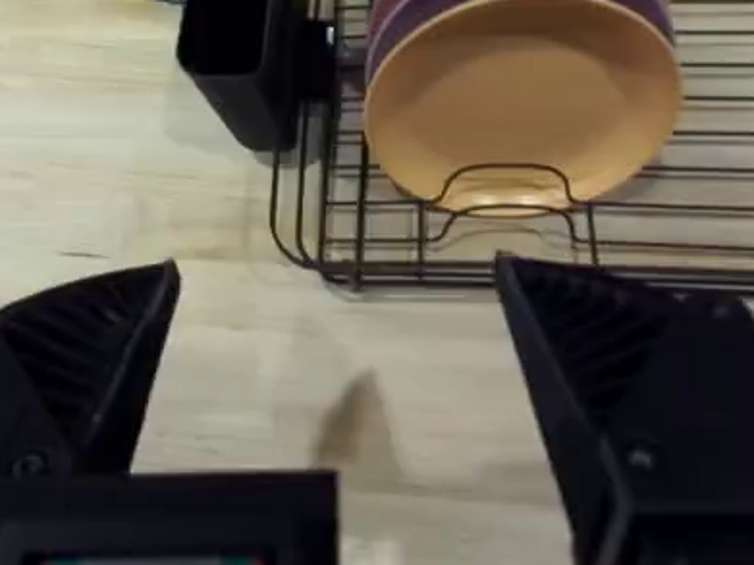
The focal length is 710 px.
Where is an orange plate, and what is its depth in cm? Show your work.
Pixel: (535, 80)
Opposite edges: (367, 103), (679, 103)
Apparent span = 679 − 367 = 312 px
True span ≈ 17.2 cm
Depth = focal length × true span ÷ apparent span = 710 × 17.2 ÷ 312 = 39.1 cm
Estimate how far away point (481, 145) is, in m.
0.441
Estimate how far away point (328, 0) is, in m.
0.567
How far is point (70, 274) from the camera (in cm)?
49.5
